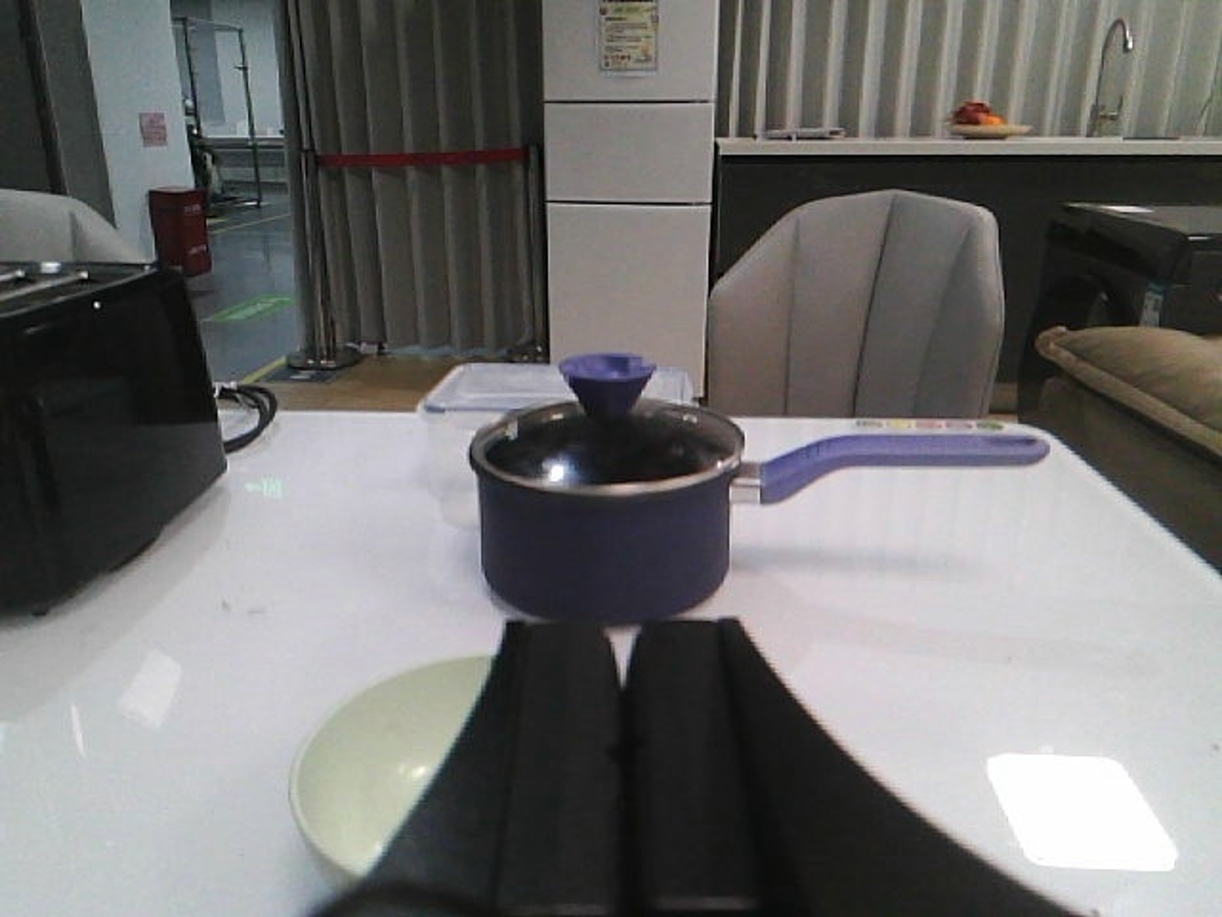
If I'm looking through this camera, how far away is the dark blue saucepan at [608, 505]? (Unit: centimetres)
51.9 cm
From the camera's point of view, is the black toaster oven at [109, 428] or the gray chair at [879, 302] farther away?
the gray chair
